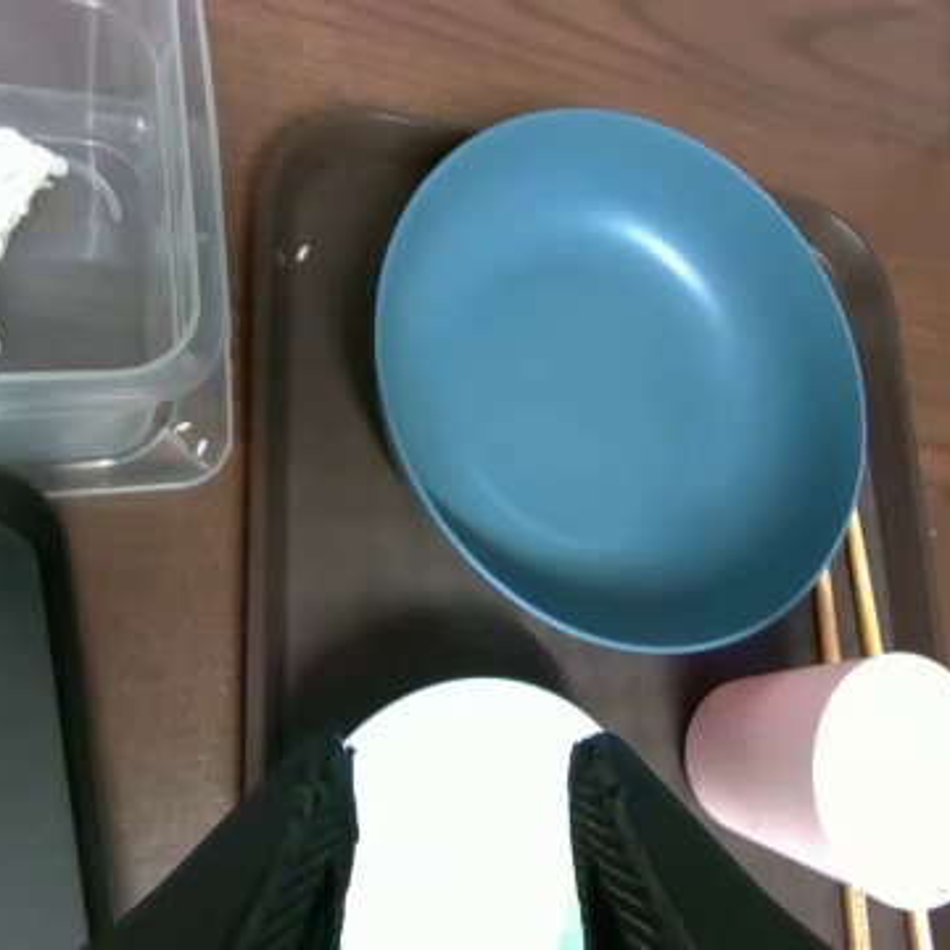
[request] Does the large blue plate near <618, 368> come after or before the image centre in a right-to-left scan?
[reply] Before
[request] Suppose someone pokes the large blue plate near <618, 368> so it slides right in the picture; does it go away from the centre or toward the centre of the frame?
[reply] Away from the centre
